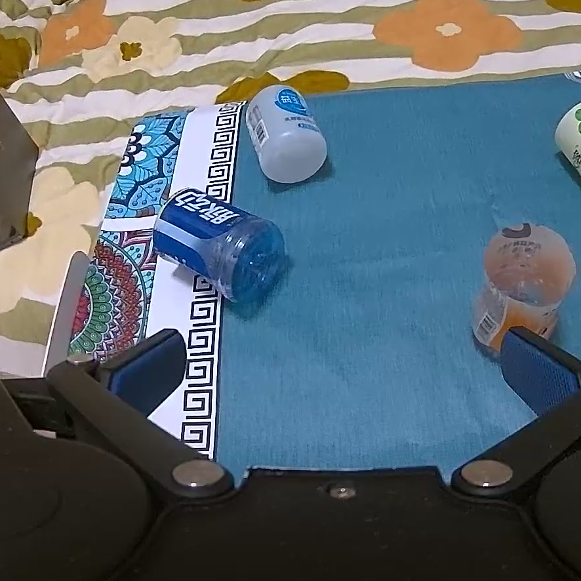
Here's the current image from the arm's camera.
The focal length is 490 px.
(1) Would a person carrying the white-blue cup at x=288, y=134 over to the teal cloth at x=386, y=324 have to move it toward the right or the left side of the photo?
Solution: Right.
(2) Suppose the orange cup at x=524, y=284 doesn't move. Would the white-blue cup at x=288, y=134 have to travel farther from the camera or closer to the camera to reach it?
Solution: Closer.
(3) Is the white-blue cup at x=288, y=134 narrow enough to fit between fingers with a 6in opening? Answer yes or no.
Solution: Yes.
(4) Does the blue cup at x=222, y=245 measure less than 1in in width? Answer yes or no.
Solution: No.
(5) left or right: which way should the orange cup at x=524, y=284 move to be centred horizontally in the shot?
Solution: Left.
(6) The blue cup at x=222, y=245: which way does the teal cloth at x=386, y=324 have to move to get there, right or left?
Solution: Left.
